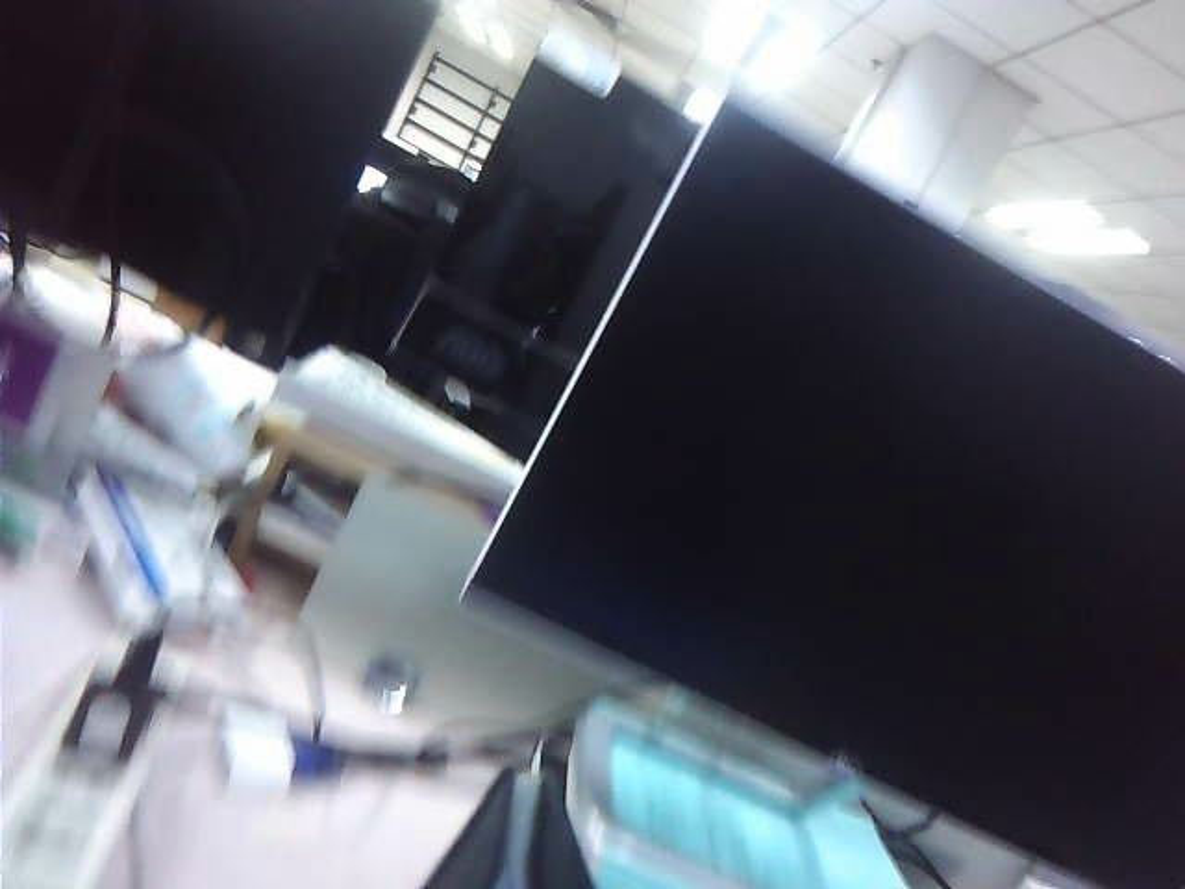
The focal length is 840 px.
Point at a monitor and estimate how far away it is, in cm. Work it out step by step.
Location: (871, 499)
Opposite edges: (819, 751), (1035, 283)
Apparent span = sqrt((1035 - 819)^2 + (751 - 283)^2) = 515 px
Actual span ≈ 30.4 cm
Depth = focal length * actual span / apparent span = 840 * 30.4 / 515 = 49.6 cm
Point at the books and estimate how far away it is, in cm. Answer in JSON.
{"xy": [711, 815], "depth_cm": 55.9}
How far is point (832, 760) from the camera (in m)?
0.531
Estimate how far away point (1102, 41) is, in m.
3.138
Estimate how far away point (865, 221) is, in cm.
44.4
